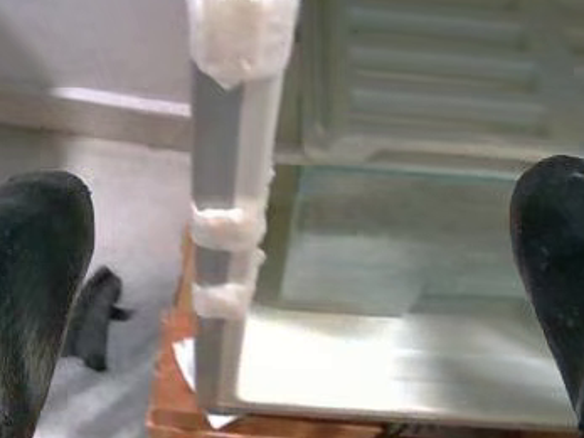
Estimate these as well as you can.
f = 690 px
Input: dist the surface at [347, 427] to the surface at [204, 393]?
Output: 157 mm.
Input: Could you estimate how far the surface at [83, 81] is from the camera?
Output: 872 mm.
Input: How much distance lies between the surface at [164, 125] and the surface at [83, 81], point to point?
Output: 119 mm.
